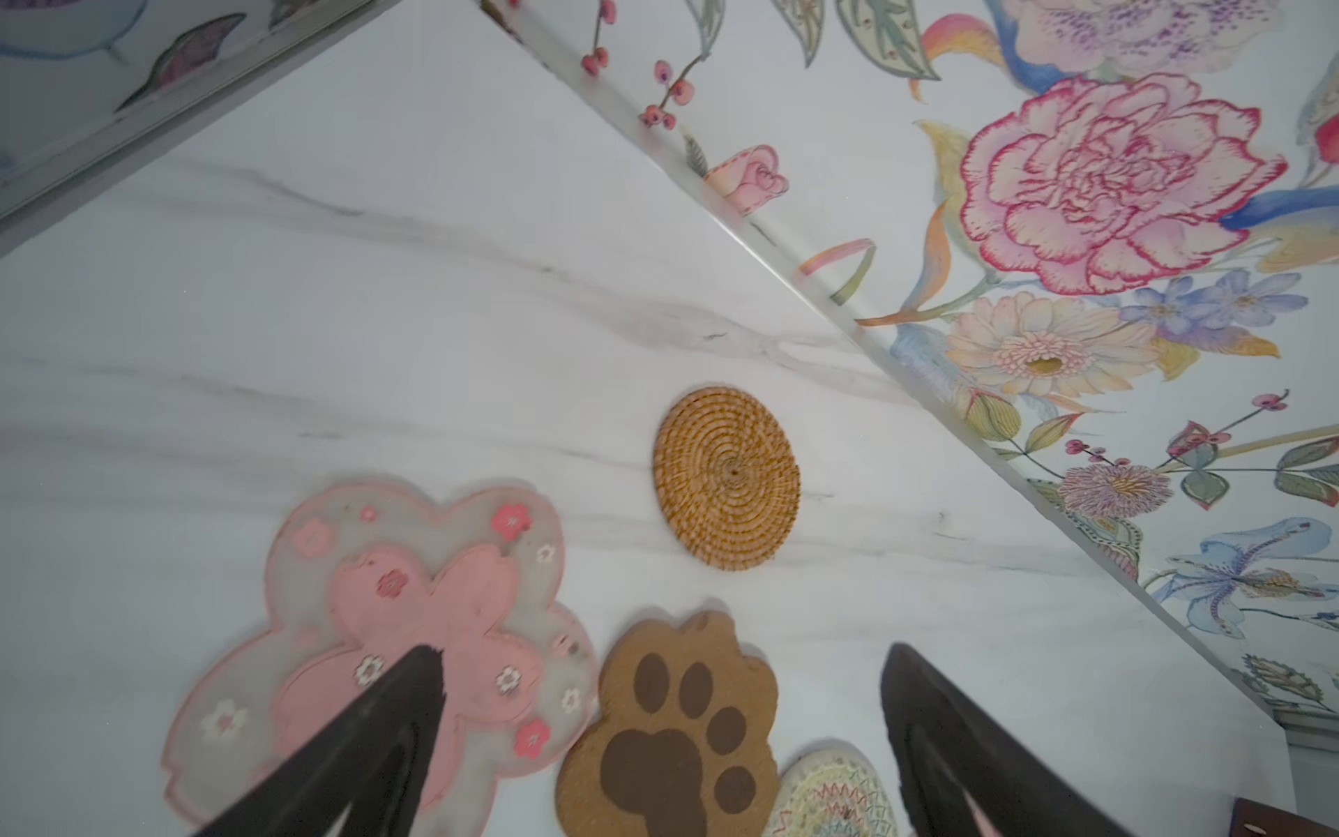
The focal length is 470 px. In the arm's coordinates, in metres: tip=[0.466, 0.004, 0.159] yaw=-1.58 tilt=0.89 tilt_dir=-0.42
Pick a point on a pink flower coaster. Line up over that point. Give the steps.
Pink flower coaster: at (388, 570)
Going straight down, the gripper lands at: (516, 623)
Error right in the image ≈ -0.056 m
Error up in the image ≈ 0.022 m
Image right, in the arm's axes = (cos(yaw), sin(yaw)) = (cos(-1.58), sin(-1.58)) = (-0.009, -1.000)
Image up, in the arm's axes = (-sin(yaw), cos(yaw)) = (1.000, -0.009)
Move = error right * image right + error up * image up = -0.056 * (-0.009, -1.000) + 0.022 * (1.000, -0.009) = (0.023, 0.056) m
Goal = tip + move = (0.466, 0.004) + (0.023, 0.056) = (0.489, 0.060) m
Length of the move = sqrt(0.023^2 + 0.056^2) = 0.061 m
Already lined up (within 0.02 m)? 0.061 >= 0.02, so no
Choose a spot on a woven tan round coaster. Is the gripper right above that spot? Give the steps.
Woven tan round coaster: at (727, 472)
Going straight down, the gripper lands at: (516, 623)
Error right in the image ≈ 0.122 m
Error up in the image ≈ 0.077 m
Image right, in the arm's axes = (cos(yaw), sin(yaw)) = (cos(-1.58), sin(-1.58)) = (-0.009, -1.000)
Image up, in the arm's axes = (-sin(yaw), cos(yaw)) = (1.000, -0.009)
Move = error right * image right + error up * image up = 0.122 * (-0.009, -1.000) + 0.077 * (1.000, -0.009) = (0.076, -0.123) m
Goal = tip + move = (0.466, 0.004) + (0.076, -0.123) = (0.542, -0.119) m
Length of the move = sqrt(0.076^2 + (-0.123)^2) = 0.145 m
Lined up (within 0.02 m)? 0.145 >= 0.02, so no
